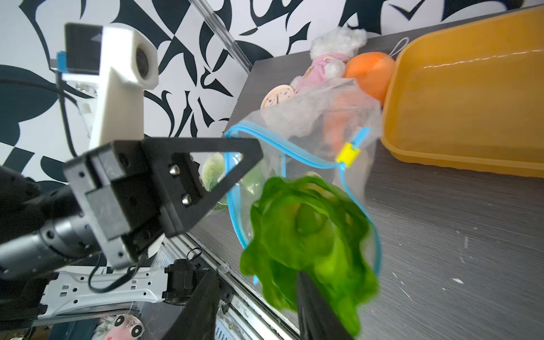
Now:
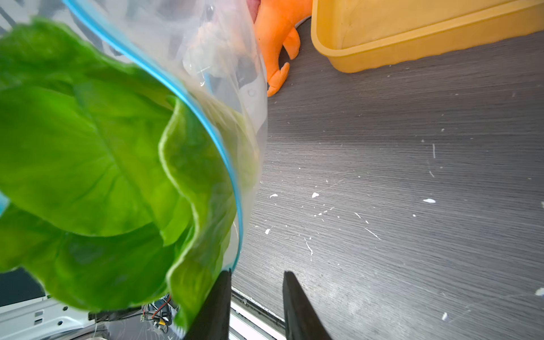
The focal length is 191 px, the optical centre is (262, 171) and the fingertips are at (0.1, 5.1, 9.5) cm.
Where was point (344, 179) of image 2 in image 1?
[386, 243]
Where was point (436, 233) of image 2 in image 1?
[460, 308]
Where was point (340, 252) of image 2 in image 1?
[375, 301]
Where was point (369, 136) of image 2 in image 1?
[412, 215]
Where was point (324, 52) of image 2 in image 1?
[388, 148]
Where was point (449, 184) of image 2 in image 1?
[476, 272]
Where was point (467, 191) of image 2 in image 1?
[491, 282]
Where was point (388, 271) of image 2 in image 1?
[416, 328]
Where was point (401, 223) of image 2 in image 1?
[432, 292]
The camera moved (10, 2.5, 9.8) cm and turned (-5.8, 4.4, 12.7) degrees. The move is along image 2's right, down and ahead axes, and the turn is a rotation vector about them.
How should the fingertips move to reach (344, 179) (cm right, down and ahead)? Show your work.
In image 1: (386, 243)
Lens distortion: small
Corrected for the turn = (386, 243) rotated by (5.8, -4.4, -12.7) degrees = (373, 194)
Shift in x = 373 - 344 = 29 px
Pixels from centre = 373 - 262 = 111 px
Depth = (focal length * move right - pixels from centre * move ahead) / shift = (191 * 10 - 111 * 9.8) / 29 = (1910 - 1087.8) / 29 = 822.2 / 29 = 28.4 cm
Right of the camera ≈ 12.3 cm
Down from the camera ≈ 1.1 cm
From the fingertips = (right, down, depth) - fingertips = (12.3, 1.1, 28.4) - (0.1, 5.1, 9.5) = (12.2, -4.0, 18.9) cm
Would the fingertips close on that exact spot? no
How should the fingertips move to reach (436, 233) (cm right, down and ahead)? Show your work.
In image 1: (460, 308)
Lens distortion: small
Corrected for the turn = (460, 308) rotated by (5.8, -4.4, -12.7) degrees = (443, 234)
Shift in x = 443 - 436 = 7 px, too small to triangulate
Estimated depth ≈ 21.6 cm
Right of the camera ≈ 19.8 cm
Down from the camera ≈ 6.6 cm
From the fingertips = (right, down, depth) - fingertips = (19.8, 6.6, 21.6) - (0.1, 5.1, 9.5) = (19.7, 1.5, 12.1) cm
Would the fingertips close on that exact spot? no
